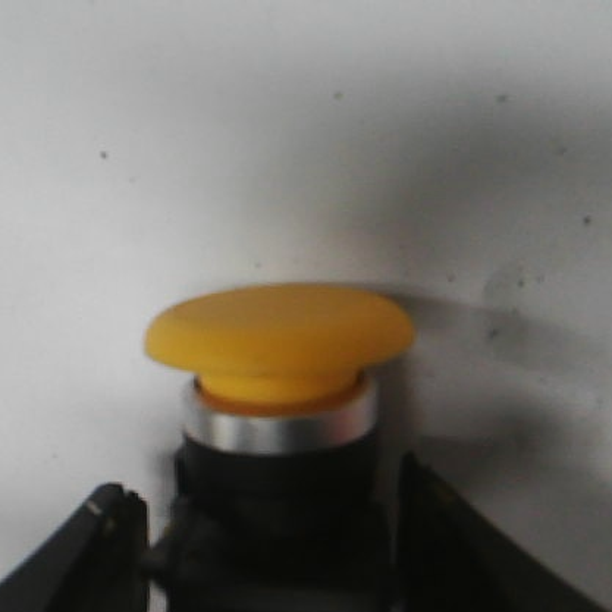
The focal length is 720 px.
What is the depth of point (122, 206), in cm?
12.7
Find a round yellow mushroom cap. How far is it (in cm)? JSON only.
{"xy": [279, 345], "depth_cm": 9.4}
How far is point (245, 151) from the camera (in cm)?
12.2
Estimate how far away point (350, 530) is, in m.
0.107
